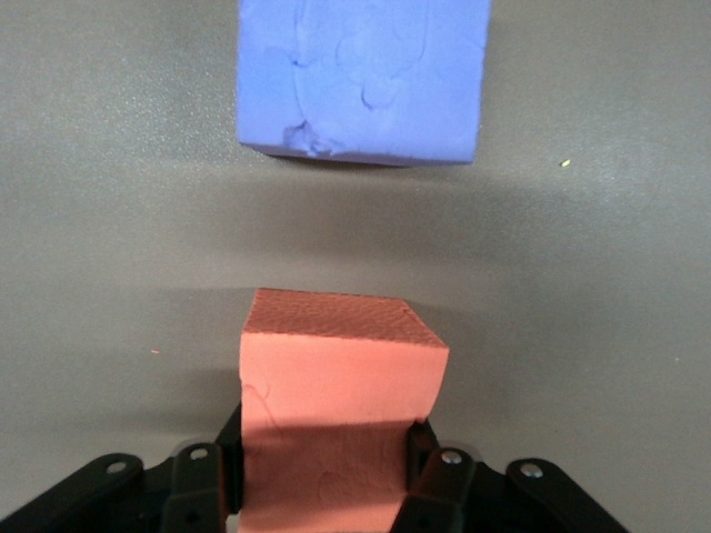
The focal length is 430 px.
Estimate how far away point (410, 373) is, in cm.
12.5
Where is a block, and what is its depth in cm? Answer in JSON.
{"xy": [353, 80], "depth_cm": 10.5}
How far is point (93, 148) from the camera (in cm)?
15.3
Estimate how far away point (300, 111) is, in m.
0.106
